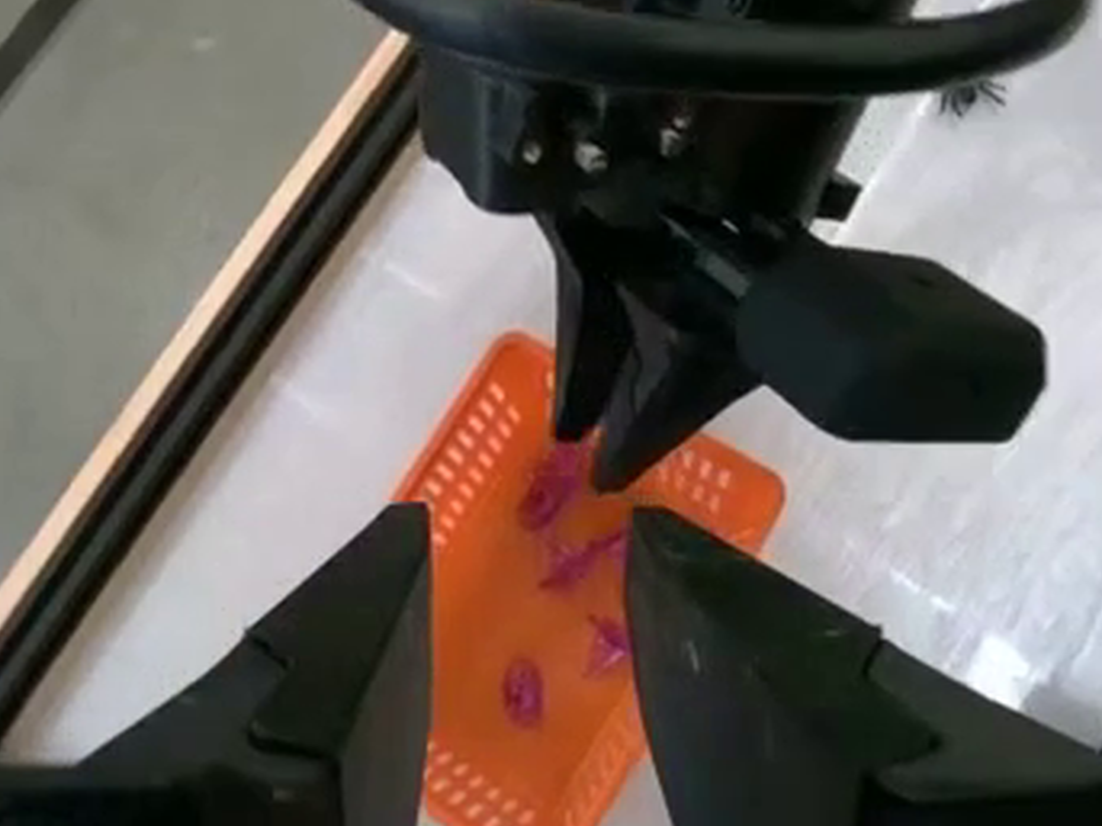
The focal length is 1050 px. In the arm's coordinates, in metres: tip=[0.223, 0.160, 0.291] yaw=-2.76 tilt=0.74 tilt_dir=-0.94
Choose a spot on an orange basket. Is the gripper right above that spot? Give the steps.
Orange basket: pixel (525, 782)
Spot straight below the gripper: (645, 708)
Offset right in the picture ≈ -0.045 m
Offset up in the picture ≈ -0.026 m
Picture right, in the arm's axes = (cos(yaw), sin(yaw)) = (cos(-2.76), sin(-2.76)) = (-0.928, -0.372)
Picture up, in the arm's axes = (-sin(yaw), cos(yaw)) = (0.372, -0.928)
Move = offset right × picture right + offset up × picture up = -0.045 × (-0.928, -0.372) + (-0.026) × (0.372, -0.928) = (0.032, 0.041) m
Target = tip + move = (0.223, 0.160) + (0.032, 0.041) = (0.255, 0.201) m
Distance to move = √(0.032² + 0.041²) = 0.052 m
Lined up (within 0.02 m)? 0.052 ≥ 0.02, so no
